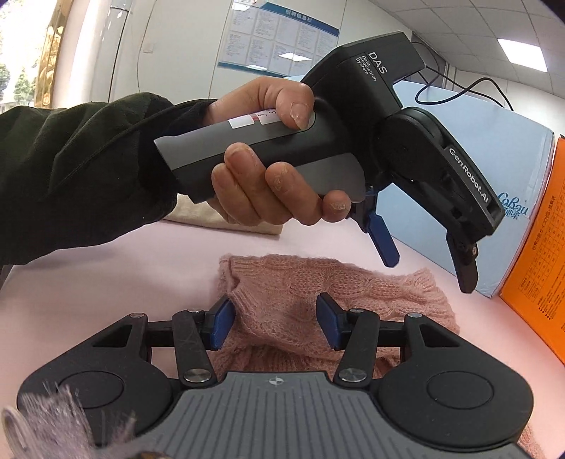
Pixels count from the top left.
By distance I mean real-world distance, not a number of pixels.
Q1. distance from point [342, 156] to point [190, 36]? No need to be exact. Spell it out.
A1. two hundred thirty-eight centimetres

Q2. distance from the blue box @ [477, 148] to point [356, 21]? No need to be exact. Spell it out.
A2. three hundred two centimetres

Q3. distance from point [389, 213] to point [121, 94]? No need to be exact. Spell it out.
A3. two hundred twenty-two centimetres

Q4. distance from point [119, 275] to point [293, 131]? No need to be exact. Spell it out.
A4. nineteen centimetres

Q5. From where this photo was taken, how far away is point [190, 36]? No need to be exact. Spell it out.
A5. one hundred sixty-eight centimetres

Q6. How far back from the lens is the blue box @ [477, 148]? No need to be exact. Spell it out.
A6. twenty-eight centimetres

Q7. From where this photo was taken, how far away is point [342, 156]? No need to be exact. Spell it out.
A7. fifteen centimetres

